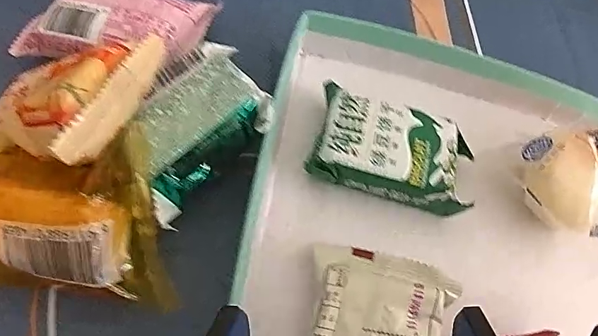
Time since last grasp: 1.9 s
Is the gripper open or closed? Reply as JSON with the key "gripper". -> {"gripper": "open"}
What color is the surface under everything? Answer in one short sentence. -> The surface is dark blue.
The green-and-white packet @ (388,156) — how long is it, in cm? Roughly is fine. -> 6 cm.
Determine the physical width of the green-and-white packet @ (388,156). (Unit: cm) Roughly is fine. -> 4 cm.
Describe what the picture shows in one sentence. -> Several wrapped packets lie in a pale box with a green rim, and more colorful packets are piled to its left on a dark blue surface.
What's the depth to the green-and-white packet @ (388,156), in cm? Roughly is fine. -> 19 cm.
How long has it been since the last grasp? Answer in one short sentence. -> It has been 1.9 seconds since the last grasp.
